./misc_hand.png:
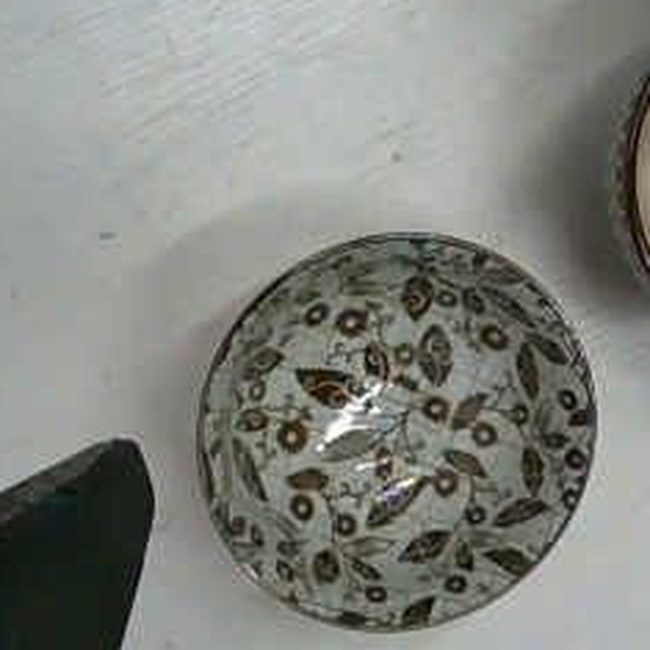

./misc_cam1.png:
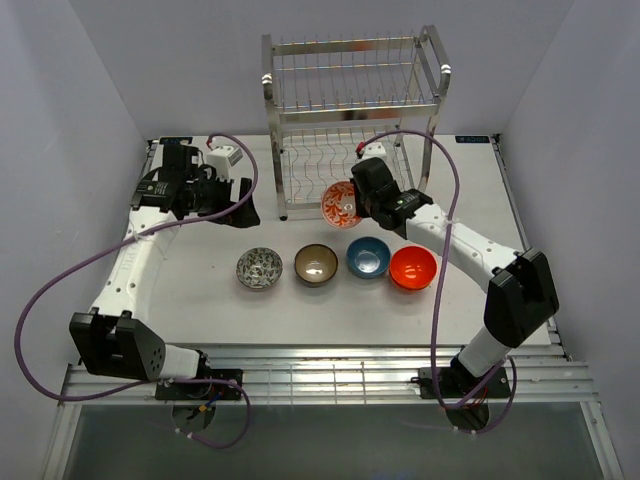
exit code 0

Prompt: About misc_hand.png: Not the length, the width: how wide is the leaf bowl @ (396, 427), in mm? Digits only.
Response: 117

